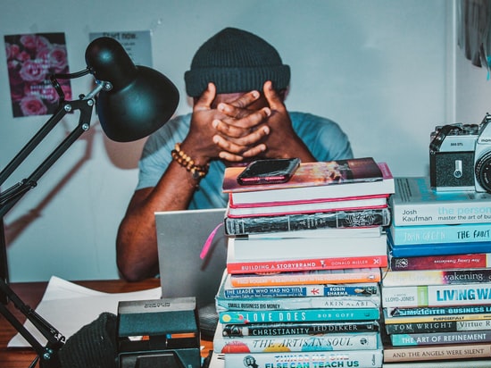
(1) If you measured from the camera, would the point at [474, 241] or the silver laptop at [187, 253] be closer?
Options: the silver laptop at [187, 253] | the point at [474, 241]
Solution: the point at [474, 241]
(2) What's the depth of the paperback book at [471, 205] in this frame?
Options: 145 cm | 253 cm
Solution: 145 cm
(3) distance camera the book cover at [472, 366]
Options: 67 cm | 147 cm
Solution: 147 cm
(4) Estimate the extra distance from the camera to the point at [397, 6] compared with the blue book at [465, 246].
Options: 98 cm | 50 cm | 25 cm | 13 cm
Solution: 98 cm
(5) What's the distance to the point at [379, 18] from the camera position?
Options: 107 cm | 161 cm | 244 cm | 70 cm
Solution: 244 cm
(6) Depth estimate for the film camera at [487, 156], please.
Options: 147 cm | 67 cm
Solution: 147 cm
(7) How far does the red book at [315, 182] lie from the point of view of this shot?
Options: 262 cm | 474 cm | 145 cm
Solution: 145 cm
